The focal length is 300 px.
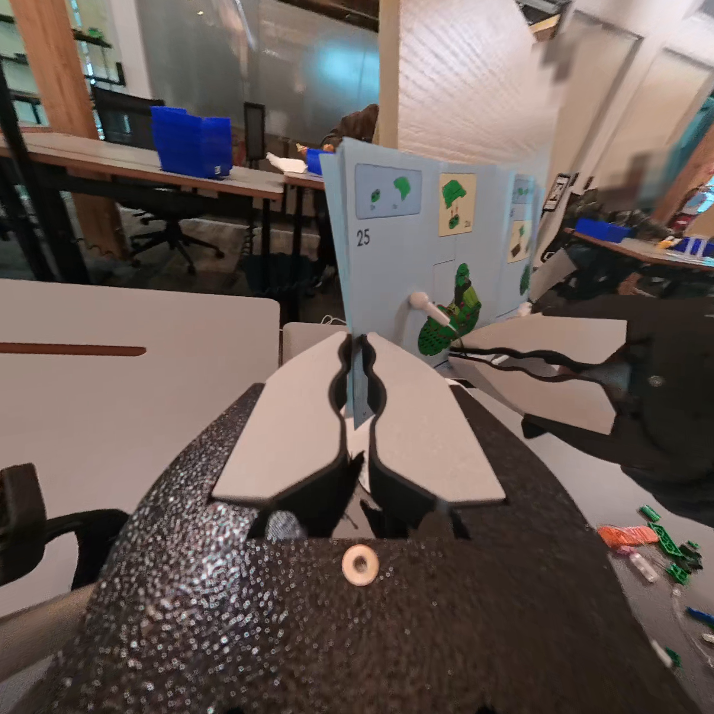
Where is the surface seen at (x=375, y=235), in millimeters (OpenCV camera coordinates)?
(8, -53, 130)

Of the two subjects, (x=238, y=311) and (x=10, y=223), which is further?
(x=10, y=223)

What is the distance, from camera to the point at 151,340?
0.373 meters

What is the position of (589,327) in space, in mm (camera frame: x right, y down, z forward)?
(132, -17, 169)

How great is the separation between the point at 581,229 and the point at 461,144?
9.767 feet

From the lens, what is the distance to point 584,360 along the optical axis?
168mm

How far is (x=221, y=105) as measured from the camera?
2.817 metres

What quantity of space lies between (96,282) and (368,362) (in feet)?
8.141

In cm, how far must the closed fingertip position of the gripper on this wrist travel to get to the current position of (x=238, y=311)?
38.0

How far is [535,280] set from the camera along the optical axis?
271.6 cm

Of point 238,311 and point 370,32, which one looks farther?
point 370,32

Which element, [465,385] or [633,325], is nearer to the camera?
[633,325]

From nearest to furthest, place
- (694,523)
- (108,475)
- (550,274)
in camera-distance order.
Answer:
(108,475) < (694,523) < (550,274)

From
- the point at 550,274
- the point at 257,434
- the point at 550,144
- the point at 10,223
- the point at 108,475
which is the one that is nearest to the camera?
the point at 257,434

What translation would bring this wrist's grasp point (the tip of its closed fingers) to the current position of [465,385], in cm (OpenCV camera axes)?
(16.8, 5.3, 32.1)

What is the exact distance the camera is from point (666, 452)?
15.0cm

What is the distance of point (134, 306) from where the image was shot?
16.81 inches

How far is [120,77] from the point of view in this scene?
2.542 m

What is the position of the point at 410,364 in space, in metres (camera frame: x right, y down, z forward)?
(0.019, 0.003, 0.105)

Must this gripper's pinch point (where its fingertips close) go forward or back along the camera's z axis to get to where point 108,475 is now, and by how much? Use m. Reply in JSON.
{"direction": "forward", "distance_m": 0.088}

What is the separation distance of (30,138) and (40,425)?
195.8 cm

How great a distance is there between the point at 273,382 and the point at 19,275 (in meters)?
2.693

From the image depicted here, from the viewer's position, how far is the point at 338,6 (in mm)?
2651

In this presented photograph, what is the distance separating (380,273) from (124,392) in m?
0.301

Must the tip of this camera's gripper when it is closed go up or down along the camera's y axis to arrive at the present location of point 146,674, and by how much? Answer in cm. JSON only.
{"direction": "down", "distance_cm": 5.0}

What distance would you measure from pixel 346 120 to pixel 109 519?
2.315 metres

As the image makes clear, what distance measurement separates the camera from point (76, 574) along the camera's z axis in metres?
0.166
